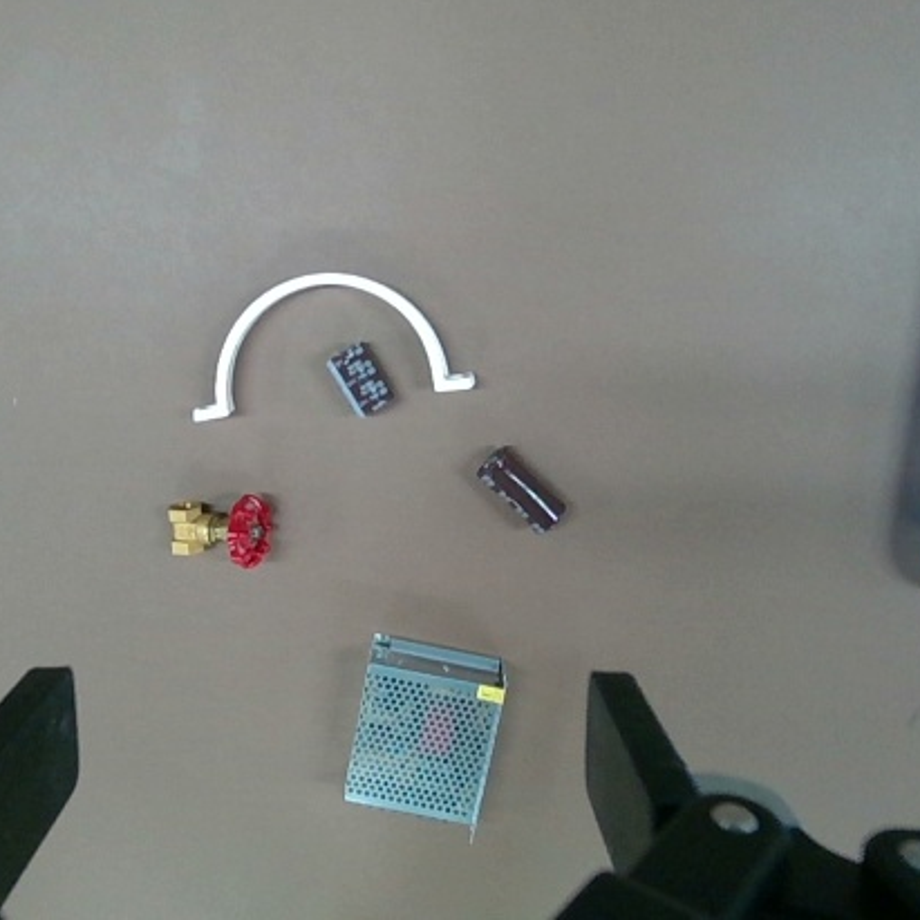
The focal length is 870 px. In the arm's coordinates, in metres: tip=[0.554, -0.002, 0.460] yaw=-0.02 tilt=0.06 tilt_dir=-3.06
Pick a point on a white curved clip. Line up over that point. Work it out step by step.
White curved clip: pixel (446, 381)
Spot straight below the gripper: (412, 416)
Error right in the image ≈ 0.024 m
Error up in the image ≈ 0.027 m
Image right, in the arm's axes = (cos(yaw), sin(yaw)) = (cos(-0.02), sin(-0.02)) = (1.000, -0.020)
Image up, in the arm's axes = (-sin(yaw), cos(yaw)) = (0.020, 1.000)
Move = error right · image right + error up · image up = 0.024 · (1.000, -0.020) + 0.027 · (0.020, 1.000) = (0.025, 0.027) m
New position = tip + move = (0.554, -0.002) + (0.025, 0.027) = (0.579, 0.025) m
Distance to move = √(0.025² + 0.027²) = 0.037 m
Lined up to begin with (within 0.02 m)? 0.037 ≥ 0.02, so no
